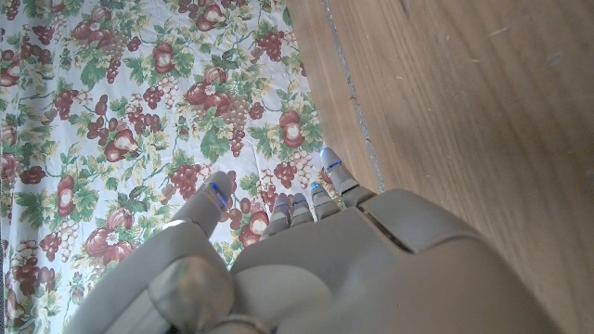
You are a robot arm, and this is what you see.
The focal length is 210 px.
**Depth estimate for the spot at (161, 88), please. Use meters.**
Looks like 0.582 meters.

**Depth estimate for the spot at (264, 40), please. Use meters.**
Looks like 0.602 meters.

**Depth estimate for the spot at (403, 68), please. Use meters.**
Looks like 0.177 meters.

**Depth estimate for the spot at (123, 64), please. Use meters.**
Looks like 0.600 meters.

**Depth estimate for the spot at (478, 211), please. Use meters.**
Looks like 0.138 meters.

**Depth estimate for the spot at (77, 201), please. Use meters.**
Looks like 0.528 meters.

